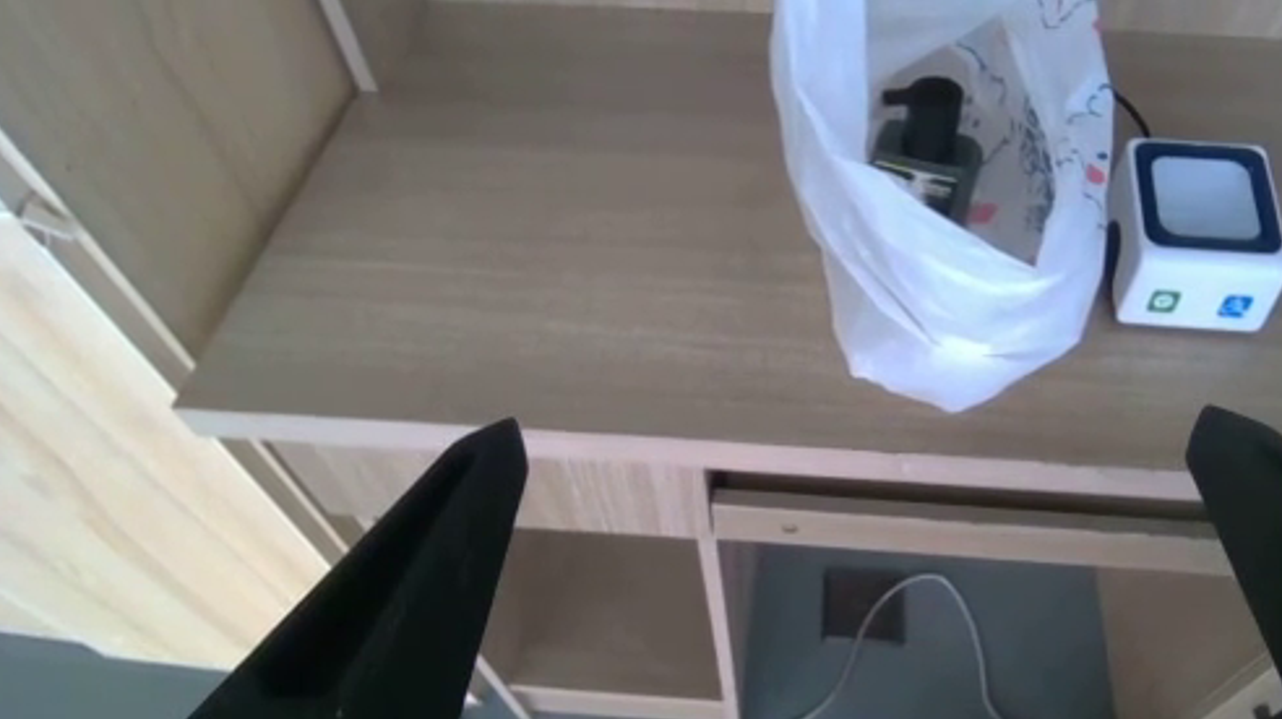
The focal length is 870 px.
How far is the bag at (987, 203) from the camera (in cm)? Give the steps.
Actual size ≈ 14.9 cm
Edge pixels: (801, 203), (1106, 203)
Apparent size = 1106 - 801 = 305 px
Distance from the camera = focal length · actual size / apparent size = 870 · 14.9 / 305 = 42.5 cm
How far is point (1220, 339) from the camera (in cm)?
52.7
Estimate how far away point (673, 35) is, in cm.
71.0
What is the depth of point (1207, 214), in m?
0.505
